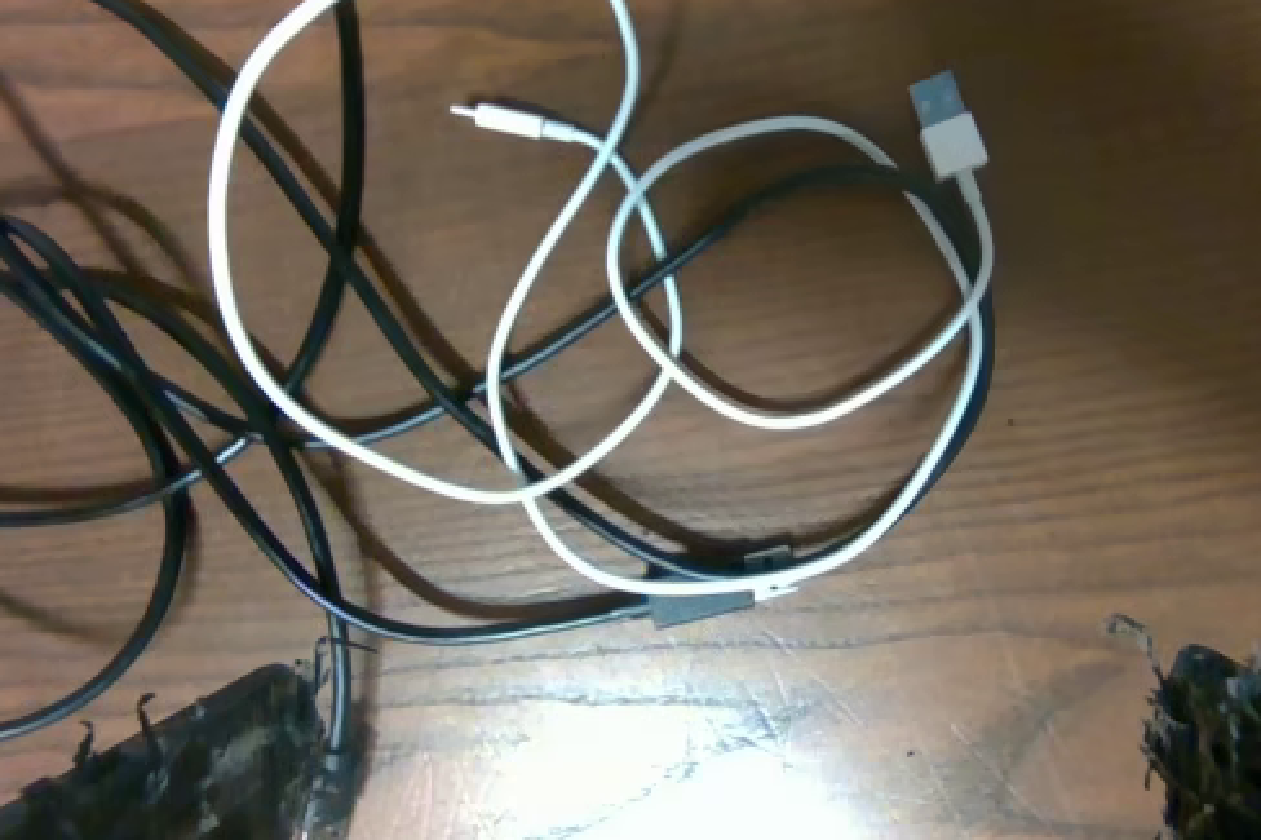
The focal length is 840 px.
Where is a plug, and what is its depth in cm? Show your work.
Pixel: (949, 135)
Edge pixels: (928, 81), (964, 172)
Size in the image = √((964 - 928)² + (172 - 81)²) = 98 px
True size ≈ 2.6 cm
Depth = focal length · true size / size in the image = 840 · 2.6 / 98 = 22.3 cm
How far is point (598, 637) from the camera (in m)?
0.226
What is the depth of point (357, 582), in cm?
22.7
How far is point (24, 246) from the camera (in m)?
0.224
